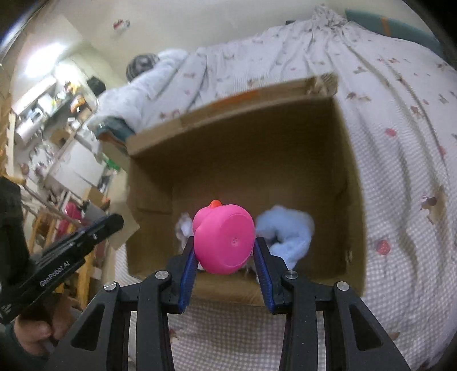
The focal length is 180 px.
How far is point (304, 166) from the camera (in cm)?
22.5
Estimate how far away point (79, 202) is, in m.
1.76
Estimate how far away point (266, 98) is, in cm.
29.5
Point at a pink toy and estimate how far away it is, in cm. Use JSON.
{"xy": [224, 229], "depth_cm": 10.0}
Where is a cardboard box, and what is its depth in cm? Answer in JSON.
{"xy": [259, 149], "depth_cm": 24.9}
